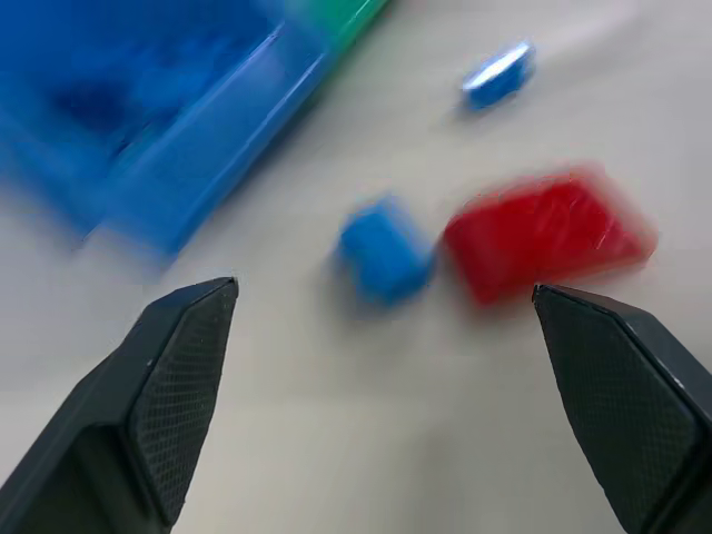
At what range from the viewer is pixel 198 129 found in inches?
6.16

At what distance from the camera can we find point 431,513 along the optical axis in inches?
3.99

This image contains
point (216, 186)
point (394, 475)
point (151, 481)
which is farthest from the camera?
point (216, 186)

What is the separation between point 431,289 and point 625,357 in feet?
0.272

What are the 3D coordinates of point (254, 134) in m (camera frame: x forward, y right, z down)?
(0.169, -0.039, -0.052)

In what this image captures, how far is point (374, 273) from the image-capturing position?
0.471 ft

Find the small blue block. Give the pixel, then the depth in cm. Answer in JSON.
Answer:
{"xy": [385, 255], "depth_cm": 14.7}

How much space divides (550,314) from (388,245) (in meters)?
0.065

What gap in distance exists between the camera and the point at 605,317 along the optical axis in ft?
0.242

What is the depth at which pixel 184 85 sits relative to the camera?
207 millimetres

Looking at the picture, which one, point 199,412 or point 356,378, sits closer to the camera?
point 199,412

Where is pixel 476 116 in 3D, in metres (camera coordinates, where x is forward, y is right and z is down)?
(0.197, 0.054, -0.069)

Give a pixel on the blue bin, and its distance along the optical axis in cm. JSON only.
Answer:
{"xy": [166, 168], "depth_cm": 14.8}

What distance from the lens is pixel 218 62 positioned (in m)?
0.203

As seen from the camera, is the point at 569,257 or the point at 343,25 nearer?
the point at 569,257

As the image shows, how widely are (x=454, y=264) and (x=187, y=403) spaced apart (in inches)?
3.96

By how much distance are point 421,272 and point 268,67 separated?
0.104 m

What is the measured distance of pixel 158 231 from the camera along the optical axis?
0.148 meters

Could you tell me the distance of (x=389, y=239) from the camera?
15.0 cm
